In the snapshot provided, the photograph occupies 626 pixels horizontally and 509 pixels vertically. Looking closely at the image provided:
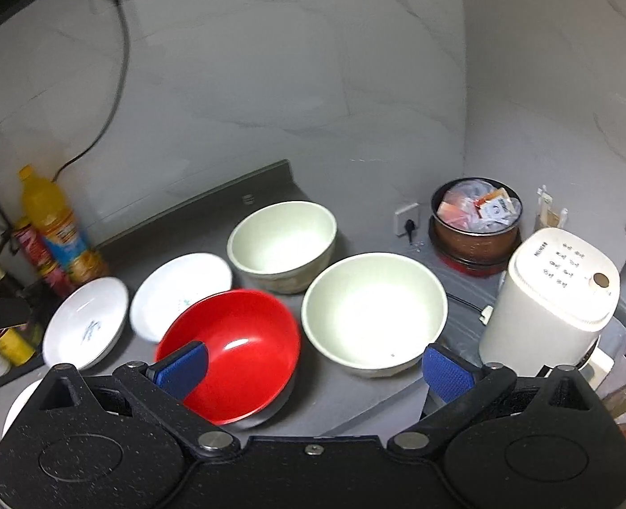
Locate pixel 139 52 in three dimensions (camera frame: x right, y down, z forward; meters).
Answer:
(-0.279, -0.328, 0.408)

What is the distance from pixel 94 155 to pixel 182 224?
0.733 ft

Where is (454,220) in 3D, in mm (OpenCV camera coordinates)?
(314, -78, 690)

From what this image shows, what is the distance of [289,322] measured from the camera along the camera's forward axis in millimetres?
323

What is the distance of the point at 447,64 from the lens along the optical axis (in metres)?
0.675

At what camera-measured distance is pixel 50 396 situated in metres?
0.061

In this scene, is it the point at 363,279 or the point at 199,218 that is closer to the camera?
the point at 363,279

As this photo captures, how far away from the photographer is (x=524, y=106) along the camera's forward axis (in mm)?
605

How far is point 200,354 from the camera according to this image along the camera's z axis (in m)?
0.116

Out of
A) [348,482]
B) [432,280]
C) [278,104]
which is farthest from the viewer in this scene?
[278,104]

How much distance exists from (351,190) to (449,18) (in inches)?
20.05

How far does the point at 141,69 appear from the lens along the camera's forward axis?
16.78 inches

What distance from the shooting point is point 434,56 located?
64.7 centimetres

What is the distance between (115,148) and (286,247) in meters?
0.349

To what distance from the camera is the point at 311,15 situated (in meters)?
0.491

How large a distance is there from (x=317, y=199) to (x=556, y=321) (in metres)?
0.549

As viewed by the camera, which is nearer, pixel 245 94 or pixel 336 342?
pixel 336 342

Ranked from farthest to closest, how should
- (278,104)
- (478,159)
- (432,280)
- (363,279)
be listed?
(478,159) > (278,104) > (363,279) > (432,280)

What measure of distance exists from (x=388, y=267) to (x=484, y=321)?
357 millimetres

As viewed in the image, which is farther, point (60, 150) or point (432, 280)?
point (60, 150)

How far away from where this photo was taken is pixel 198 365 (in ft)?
0.376

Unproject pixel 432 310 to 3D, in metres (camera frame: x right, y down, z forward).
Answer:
(0.126, 0.059, 0.331)

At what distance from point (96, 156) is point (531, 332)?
0.759m
